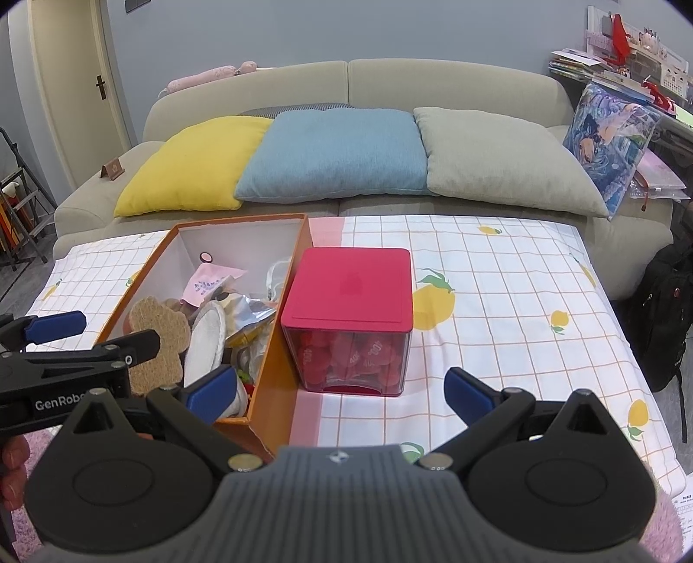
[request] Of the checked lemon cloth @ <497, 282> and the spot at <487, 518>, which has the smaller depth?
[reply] The spot at <487, 518> is closer.
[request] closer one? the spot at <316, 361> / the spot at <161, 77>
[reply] The nearer one is the spot at <316, 361>.
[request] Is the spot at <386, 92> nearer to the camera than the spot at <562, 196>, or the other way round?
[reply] The spot at <562, 196> is in front.
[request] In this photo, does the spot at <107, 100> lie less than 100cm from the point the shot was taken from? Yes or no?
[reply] No
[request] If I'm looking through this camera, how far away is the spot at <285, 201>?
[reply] Looks like 67.1cm.
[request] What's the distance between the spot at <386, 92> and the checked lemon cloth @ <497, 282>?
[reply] About 97.2cm, straight-line.
